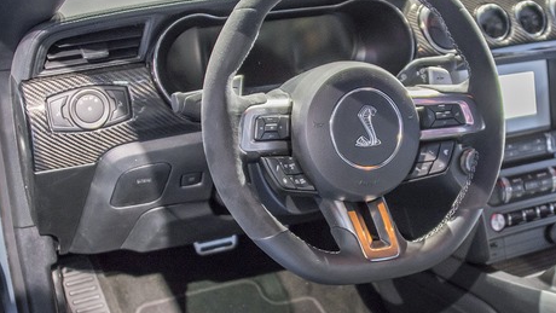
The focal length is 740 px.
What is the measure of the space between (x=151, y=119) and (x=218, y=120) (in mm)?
572

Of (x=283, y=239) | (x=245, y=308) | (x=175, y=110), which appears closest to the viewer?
(x=283, y=239)

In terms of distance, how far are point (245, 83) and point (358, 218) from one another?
0.65 meters

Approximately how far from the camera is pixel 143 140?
1.73m

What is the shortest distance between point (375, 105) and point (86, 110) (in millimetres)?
711

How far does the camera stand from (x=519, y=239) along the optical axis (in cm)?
200

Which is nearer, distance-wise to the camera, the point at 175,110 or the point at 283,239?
the point at 283,239

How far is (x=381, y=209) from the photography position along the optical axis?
1.29 m

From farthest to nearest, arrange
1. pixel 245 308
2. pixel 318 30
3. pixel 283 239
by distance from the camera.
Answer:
pixel 245 308 → pixel 318 30 → pixel 283 239

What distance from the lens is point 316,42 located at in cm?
190

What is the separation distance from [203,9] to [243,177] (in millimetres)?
610

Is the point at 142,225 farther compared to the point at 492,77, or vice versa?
the point at 142,225

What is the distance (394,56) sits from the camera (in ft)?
6.13

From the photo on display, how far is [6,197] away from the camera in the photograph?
73.1 inches

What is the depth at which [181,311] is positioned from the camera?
2.33 meters

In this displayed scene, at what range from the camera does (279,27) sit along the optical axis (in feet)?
5.94

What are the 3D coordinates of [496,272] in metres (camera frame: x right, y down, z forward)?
(0.58, 0.31, 1.93)

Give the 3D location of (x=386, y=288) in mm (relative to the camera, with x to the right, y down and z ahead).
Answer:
(353, 431, 2377)

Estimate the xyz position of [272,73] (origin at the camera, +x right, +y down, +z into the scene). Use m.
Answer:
(-0.01, -0.21, 1.85)

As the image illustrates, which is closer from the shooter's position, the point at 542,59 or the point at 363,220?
the point at 363,220

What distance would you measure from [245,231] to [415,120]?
36 centimetres

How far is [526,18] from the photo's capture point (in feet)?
6.55

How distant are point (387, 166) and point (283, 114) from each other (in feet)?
0.65
